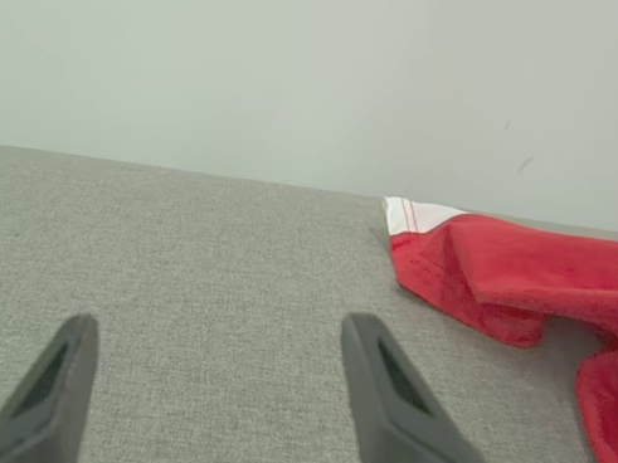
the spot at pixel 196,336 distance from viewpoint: 10.0 inches
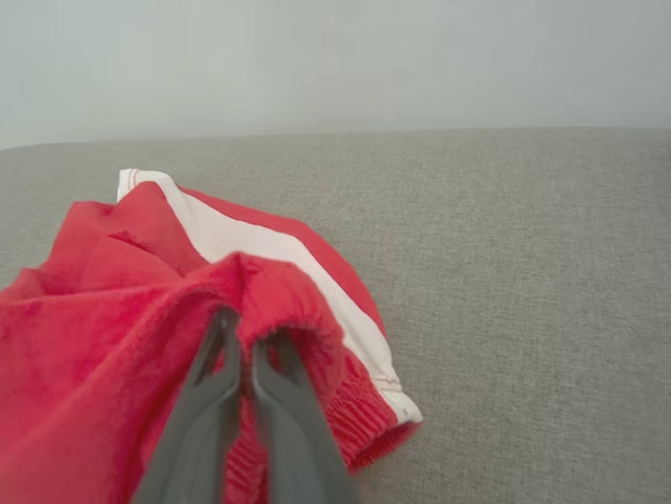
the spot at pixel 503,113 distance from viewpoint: 18.3 inches
